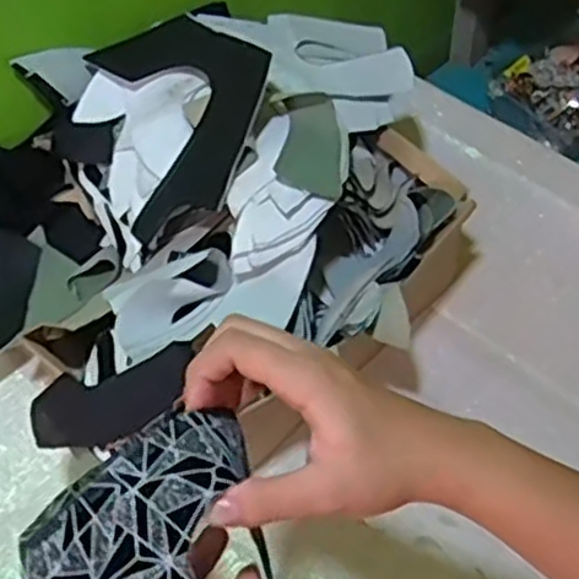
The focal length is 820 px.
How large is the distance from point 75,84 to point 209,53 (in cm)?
12.3

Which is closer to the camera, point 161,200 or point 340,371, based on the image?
point 340,371

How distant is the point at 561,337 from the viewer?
2.352ft

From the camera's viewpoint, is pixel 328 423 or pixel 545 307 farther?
pixel 545 307

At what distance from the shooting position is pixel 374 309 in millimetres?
601

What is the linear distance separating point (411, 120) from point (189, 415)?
586 millimetres

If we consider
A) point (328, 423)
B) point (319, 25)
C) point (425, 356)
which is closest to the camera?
point (328, 423)

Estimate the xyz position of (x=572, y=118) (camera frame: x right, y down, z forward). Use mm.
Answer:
(360, -218, 1004)

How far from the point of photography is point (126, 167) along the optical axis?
27.75 inches

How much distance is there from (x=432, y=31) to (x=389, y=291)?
641 mm

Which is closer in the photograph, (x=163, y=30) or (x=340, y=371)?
(x=340, y=371)

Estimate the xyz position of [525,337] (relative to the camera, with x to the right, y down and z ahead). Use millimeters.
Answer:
(211, 44, 720)

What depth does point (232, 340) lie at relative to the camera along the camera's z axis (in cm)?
36.4

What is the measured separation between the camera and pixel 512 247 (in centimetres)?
77.1

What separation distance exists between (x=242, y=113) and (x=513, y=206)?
0.983 ft

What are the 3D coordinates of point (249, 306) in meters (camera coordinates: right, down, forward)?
(-0.030, 0.012, 0.639)

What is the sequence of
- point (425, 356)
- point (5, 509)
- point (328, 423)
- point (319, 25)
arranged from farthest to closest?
point (319, 25) > point (425, 356) > point (5, 509) > point (328, 423)

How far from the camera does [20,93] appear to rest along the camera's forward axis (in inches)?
27.83

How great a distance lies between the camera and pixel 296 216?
623 mm

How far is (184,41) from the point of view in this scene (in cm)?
71.8

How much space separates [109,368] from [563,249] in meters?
0.43

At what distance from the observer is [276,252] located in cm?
62.2

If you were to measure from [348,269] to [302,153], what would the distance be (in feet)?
0.42
